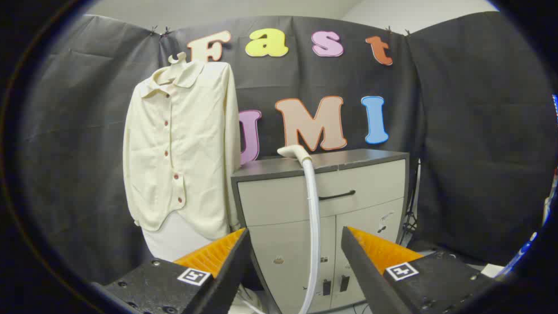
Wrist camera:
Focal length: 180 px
**Question:** what depth is the grey cabinet at (327, 192) at
I need it in mm.
**Answer:** ~463 millimetres

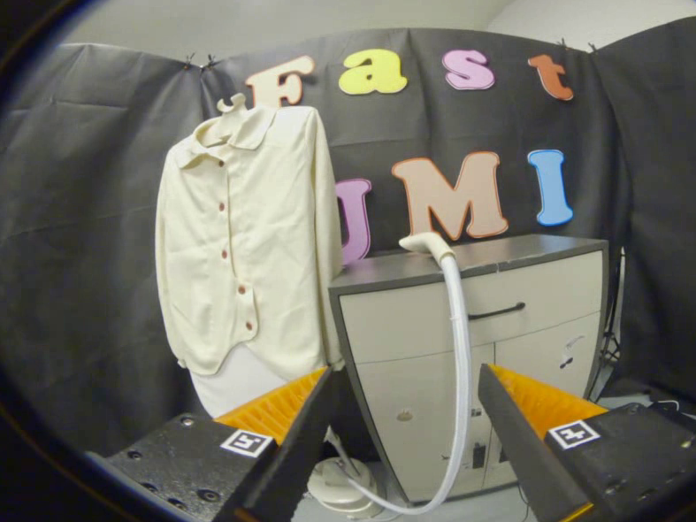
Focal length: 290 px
**Question:** what depth is pixel (168, 310) at
I need it in mm.
**Answer:** ~566 millimetres

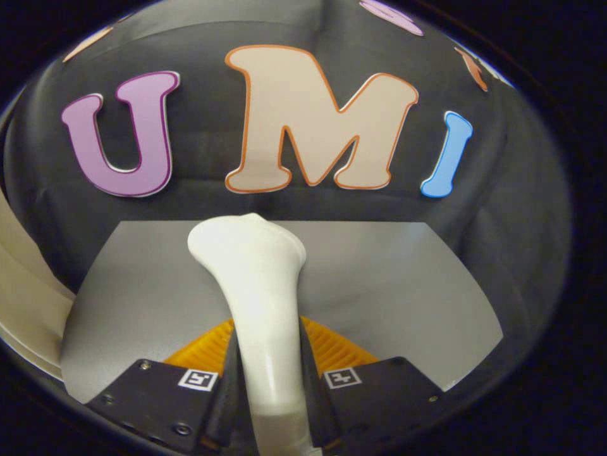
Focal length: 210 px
**Question:** what depth is the grey tabletop at (389, 284) at
I need it in mm.
**Answer:** ~210 millimetres

